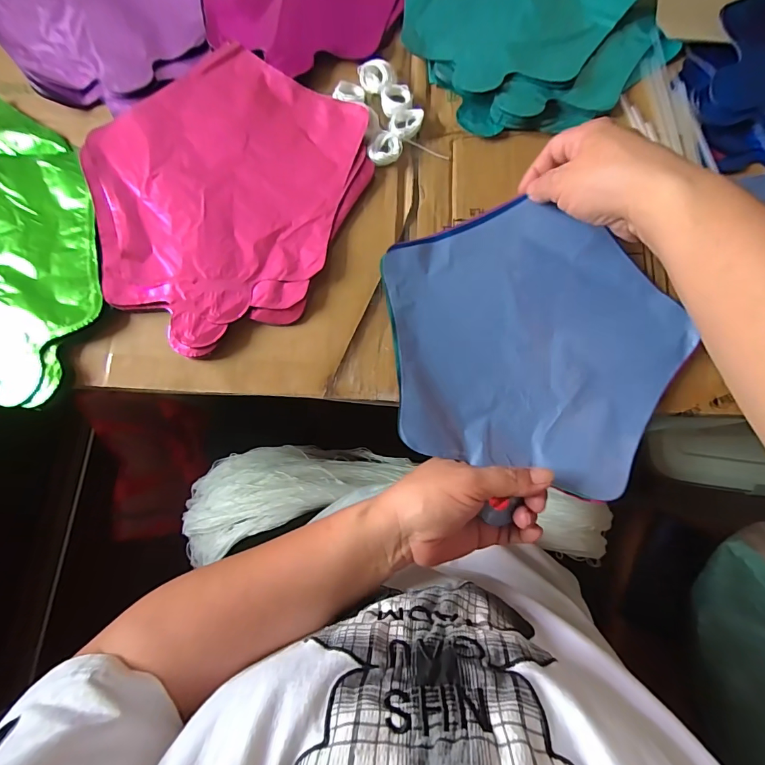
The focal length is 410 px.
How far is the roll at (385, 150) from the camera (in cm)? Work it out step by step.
Edge pixels: (384, 130), (384, 166)
True size ≈ 3.1 cm
Size in pixels = 166 - 130 = 36 px
Distance = focal length × true size / size in pixels = 410 × 3.1 / 36 = 35.3 cm
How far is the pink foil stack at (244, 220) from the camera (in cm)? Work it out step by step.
Edge pixels: (210, 53), (210, 351)
True size ≈ 25.7 cm
Size in pixels = 351 - 53 = 298 px
Distance = focal length × true size / size in pixels = 410 × 25.7 / 298 = 35.4 cm
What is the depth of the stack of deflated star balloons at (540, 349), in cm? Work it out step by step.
Edge pixels: (393, 342), (698, 342)
True size ≈ 23.5 cm
Size in pixels = 698 - 393 = 305 px
Distance = focal length × true size / size in pixels = 410 × 23.5 / 305 = 31.6 cm
